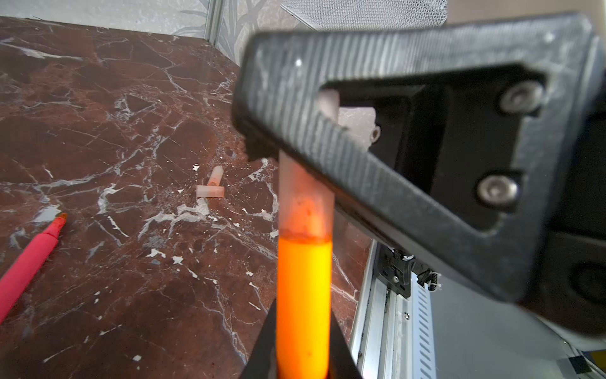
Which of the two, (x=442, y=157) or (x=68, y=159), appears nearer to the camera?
(x=442, y=157)

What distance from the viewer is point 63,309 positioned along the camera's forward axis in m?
0.17

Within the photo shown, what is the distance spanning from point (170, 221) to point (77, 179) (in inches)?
4.23

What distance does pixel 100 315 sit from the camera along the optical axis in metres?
0.18

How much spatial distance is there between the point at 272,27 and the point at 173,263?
689 mm

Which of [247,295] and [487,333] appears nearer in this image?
[247,295]

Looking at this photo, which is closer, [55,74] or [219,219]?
[219,219]

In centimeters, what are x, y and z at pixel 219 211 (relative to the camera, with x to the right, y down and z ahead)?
(-11.7, 3.1, 30.1)

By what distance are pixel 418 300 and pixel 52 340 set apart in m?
0.45

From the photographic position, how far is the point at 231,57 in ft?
2.48

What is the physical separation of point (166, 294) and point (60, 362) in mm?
73

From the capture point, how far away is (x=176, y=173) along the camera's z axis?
0.31m

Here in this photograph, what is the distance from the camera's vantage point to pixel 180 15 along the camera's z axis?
0.62 metres

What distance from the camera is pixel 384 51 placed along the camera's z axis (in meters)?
0.05

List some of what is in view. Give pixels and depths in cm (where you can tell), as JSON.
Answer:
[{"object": "translucent pen cap", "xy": [305, 196]}, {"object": "orange pen", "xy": [303, 295], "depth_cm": 5.7}]

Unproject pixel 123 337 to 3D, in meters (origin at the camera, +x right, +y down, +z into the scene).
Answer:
(-0.151, 0.118, 0.180)

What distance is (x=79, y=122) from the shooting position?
0.944ft

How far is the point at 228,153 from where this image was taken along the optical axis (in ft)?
1.27
